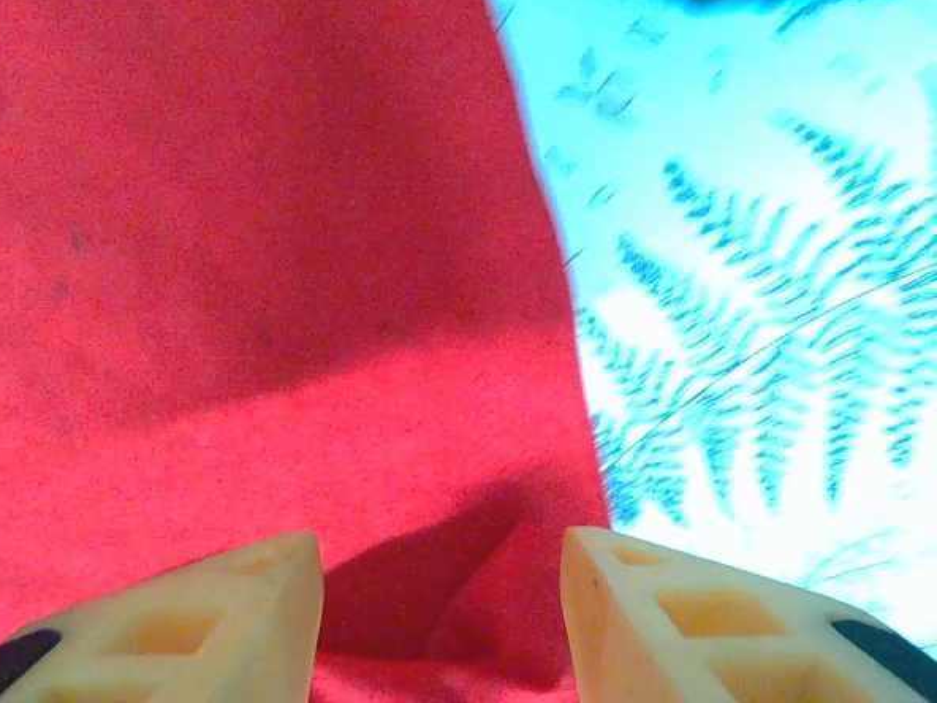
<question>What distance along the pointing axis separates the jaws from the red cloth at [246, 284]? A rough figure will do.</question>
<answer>4 centimeters</answer>
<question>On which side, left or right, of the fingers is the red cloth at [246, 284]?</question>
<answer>left</answer>
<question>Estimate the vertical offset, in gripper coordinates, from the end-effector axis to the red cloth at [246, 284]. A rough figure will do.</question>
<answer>up 3 centimeters</answer>
